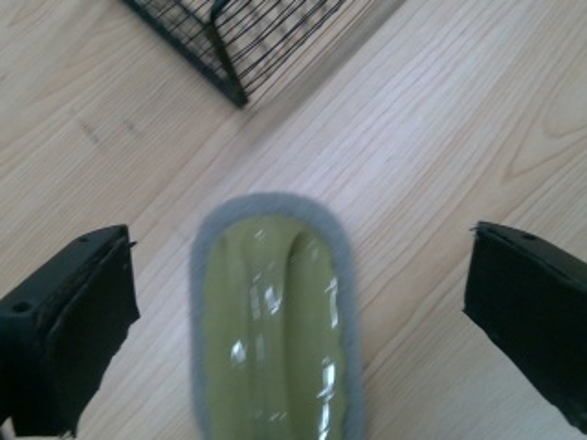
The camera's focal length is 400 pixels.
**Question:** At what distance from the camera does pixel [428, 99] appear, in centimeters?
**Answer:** 21.4 centimeters

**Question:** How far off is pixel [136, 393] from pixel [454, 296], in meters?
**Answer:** 0.167 meters

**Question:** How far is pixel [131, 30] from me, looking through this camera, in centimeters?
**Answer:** 23.5 centimeters

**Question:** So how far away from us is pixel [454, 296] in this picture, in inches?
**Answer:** 7.7 inches

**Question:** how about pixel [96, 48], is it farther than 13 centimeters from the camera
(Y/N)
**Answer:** Y

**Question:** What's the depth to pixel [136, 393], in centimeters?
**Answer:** 20.1 centimeters

